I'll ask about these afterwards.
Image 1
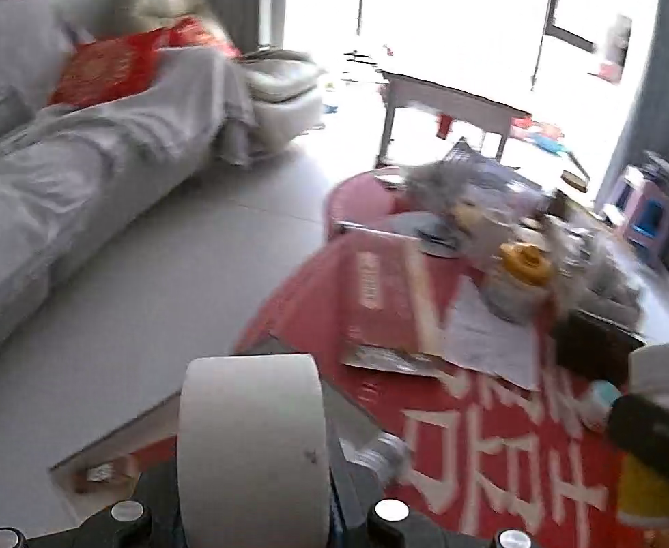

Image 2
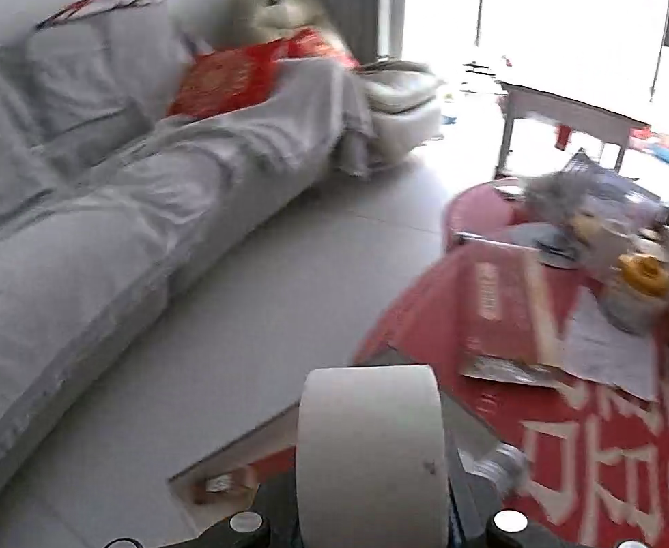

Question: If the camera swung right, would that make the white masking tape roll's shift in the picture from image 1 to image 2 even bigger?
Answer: no

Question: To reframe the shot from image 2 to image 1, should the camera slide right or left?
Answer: right

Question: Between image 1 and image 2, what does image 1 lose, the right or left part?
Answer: left

